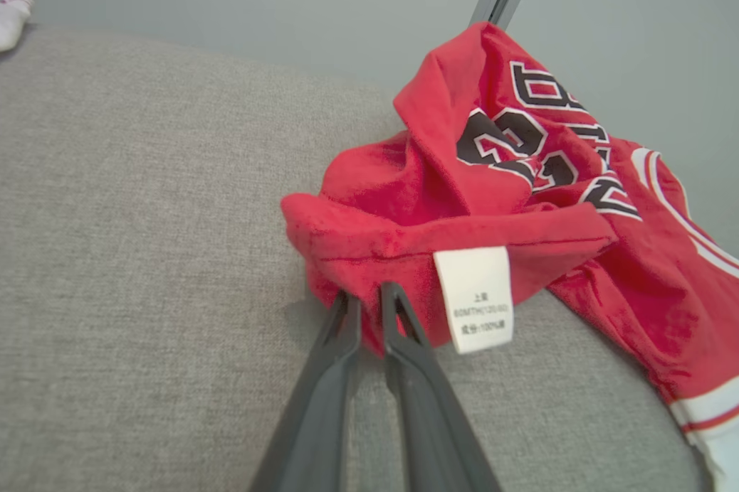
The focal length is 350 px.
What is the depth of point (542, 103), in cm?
22.9
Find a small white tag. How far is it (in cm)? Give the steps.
Pixel: (473, 270)
Edge pixels: (469, 249), (489, 347)
Span in pixels = sqrt((489 - 469)**2 + (347 - 249)**2) = 100 px
True span ~ 2.9 cm
Depth = focal length * true span / span in pixels = 350 * 2.9 / 100 = 10.2 cm
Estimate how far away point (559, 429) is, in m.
0.131
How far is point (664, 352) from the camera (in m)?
0.152
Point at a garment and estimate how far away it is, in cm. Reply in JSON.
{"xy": [422, 185], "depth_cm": 13.2}
